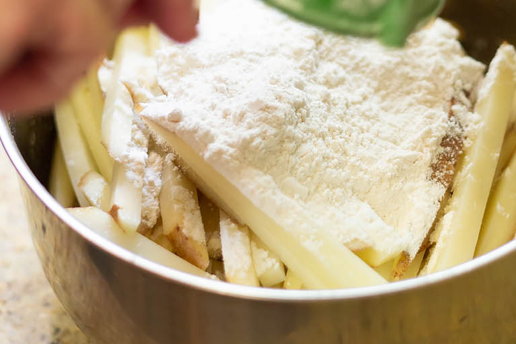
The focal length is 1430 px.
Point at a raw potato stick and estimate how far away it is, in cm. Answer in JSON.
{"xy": [276, 237], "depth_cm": 48.2}
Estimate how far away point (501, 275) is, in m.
0.449
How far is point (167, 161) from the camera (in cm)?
50.4
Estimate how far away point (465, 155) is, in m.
0.523
